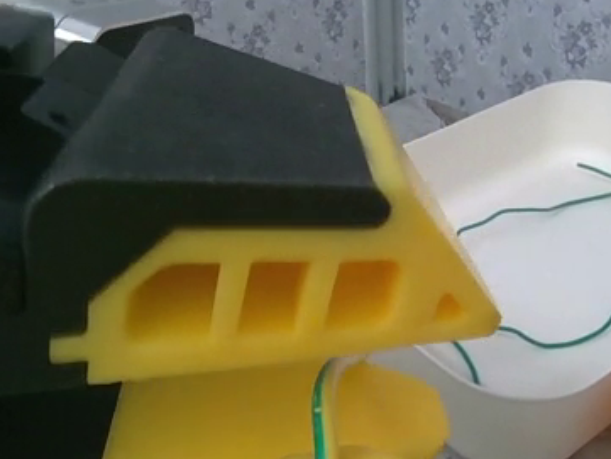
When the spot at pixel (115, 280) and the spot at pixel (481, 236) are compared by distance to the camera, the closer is the spot at pixel (115, 280).
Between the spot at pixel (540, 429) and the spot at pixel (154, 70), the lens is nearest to the spot at pixel (154, 70).
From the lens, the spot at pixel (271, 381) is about 11.6 cm away.
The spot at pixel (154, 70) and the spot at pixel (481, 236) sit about 48.4 cm from each other.
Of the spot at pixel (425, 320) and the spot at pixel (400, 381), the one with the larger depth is the spot at pixel (400, 381).
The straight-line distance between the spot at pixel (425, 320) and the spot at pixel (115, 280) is 4.1 cm.
